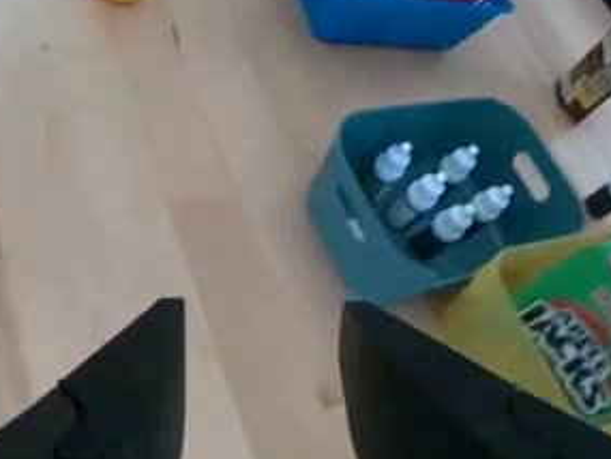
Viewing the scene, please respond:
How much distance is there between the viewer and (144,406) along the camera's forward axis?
7.0 centimetres

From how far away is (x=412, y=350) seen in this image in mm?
88

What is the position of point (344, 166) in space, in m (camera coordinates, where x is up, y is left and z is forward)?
(0.034, -0.019, 0.376)

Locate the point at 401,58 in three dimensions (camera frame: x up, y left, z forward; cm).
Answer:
(13.0, -7.1, 54.3)

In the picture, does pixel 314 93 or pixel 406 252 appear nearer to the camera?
pixel 406 252

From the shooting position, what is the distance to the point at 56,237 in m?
0.34

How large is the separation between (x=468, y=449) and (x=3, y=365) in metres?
0.28

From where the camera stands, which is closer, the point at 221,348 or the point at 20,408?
the point at 20,408

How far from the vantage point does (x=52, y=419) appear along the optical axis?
6.5cm

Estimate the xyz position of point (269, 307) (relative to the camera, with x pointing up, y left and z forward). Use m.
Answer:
(-0.042, 0.021, 0.379)

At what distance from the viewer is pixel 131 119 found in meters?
0.40

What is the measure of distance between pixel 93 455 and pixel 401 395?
0.04 m

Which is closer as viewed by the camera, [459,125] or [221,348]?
[221,348]

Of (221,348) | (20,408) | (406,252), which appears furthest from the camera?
(406,252)

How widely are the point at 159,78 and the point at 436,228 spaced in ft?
0.62

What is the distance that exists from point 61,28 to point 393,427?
39.0 centimetres

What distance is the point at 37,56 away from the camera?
0.39m

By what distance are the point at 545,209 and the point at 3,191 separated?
32.3cm

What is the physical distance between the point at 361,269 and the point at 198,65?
17.1 centimetres

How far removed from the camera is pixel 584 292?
13.41 inches

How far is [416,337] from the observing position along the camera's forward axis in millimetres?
93

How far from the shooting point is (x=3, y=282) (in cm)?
31.9

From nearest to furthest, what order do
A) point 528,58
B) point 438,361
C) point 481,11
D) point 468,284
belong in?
point 438,361
point 468,284
point 481,11
point 528,58
